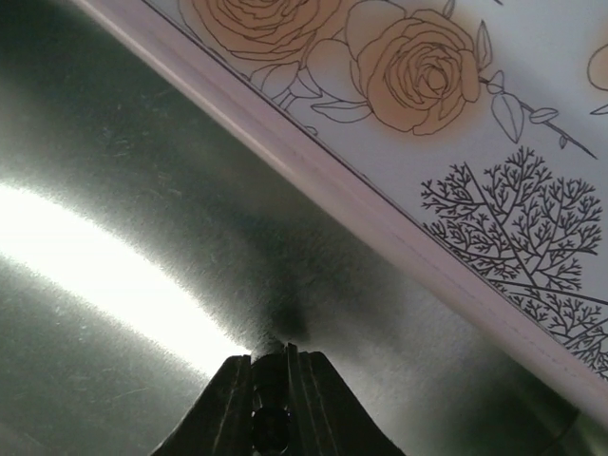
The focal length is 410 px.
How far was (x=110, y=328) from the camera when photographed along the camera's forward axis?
10.5 centimetres

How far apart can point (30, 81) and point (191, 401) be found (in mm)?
92

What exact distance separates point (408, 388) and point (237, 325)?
1.90 inches

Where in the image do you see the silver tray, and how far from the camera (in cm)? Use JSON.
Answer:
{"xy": [57, 237], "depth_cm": 9.9}

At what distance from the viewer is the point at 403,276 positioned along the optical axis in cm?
10.3

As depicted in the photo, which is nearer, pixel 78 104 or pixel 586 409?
pixel 78 104

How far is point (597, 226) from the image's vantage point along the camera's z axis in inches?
4.07

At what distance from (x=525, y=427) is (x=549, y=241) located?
0.166ft

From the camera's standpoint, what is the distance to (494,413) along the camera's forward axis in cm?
11.2

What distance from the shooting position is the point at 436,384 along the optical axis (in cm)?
11.0

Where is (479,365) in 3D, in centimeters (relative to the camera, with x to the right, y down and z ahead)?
(4.5, 3.5, 10.8)

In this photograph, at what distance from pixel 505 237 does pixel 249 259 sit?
6.3cm

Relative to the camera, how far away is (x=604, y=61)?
9.5 centimetres

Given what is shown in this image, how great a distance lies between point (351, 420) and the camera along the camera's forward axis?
0.06m

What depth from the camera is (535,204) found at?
102 mm

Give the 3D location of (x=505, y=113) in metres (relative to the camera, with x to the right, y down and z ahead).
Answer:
(0.046, -0.026, 0.097)

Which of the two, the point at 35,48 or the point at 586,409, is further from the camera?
the point at 586,409
